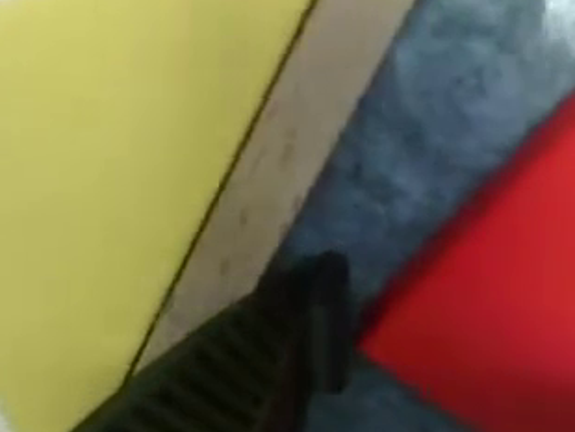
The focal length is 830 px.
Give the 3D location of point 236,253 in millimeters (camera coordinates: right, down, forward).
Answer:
(-6, 4, 102)

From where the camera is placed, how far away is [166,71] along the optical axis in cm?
9.0

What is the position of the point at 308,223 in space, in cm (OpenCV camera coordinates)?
(0.3, 0.1, 10.9)

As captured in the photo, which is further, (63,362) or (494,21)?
(63,362)

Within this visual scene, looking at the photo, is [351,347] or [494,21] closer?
[494,21]

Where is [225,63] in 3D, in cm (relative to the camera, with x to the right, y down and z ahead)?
(-0.7, -1.6, 8.8)

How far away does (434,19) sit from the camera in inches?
3.61

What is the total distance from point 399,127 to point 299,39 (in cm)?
2.0

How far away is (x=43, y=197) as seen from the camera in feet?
0.329

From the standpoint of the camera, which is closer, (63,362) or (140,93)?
(140,93)

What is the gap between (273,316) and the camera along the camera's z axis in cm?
10.5

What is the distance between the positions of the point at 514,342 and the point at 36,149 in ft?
0.199

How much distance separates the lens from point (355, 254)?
11.0 cm

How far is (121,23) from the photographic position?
8.7cm

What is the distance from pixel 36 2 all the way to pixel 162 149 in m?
0.020

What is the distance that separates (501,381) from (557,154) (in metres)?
0.033

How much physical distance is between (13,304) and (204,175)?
0.031m

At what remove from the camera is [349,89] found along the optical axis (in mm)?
89

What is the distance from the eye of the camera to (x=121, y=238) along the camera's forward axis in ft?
0.335

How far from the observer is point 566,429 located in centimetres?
10.9
